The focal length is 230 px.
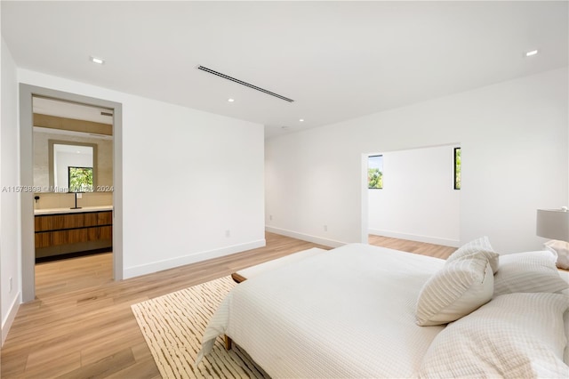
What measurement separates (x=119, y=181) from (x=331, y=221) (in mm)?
3921

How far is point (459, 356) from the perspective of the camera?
89 cm

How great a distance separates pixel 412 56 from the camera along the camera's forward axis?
2.32 meters

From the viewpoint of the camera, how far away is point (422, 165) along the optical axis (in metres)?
5.31

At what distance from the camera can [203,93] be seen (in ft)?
10.7

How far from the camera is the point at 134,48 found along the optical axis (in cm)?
218

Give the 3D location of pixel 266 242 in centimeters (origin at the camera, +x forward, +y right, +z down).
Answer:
(535, -43, 124)

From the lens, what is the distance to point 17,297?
2482 millimetres

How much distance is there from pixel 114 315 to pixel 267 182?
15.7 ft

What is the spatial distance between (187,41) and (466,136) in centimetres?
373

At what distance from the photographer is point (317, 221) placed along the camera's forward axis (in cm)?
535

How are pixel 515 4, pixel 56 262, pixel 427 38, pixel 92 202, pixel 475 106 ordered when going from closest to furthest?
pixel 515 4 < pixel 427 38 < pixel 475 106 < pixel 56 262 < pixel 92 202

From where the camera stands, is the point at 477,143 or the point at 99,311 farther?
the point at 477,143

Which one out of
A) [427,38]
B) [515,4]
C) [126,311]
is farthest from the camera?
[126,311]

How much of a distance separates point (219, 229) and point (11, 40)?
10.9ft

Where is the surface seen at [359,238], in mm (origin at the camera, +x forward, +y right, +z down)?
(4547, 1492, 980)

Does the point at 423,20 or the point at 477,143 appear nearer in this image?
the point at 423,20

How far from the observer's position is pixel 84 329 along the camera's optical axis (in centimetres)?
214

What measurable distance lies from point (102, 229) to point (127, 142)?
2309 millimetres

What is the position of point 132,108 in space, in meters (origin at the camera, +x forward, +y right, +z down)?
(3.33, -2.20, -1.18)

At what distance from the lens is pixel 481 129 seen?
10.3ft

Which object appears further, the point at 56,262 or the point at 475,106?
the point at 56,262

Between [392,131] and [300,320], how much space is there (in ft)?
12.3
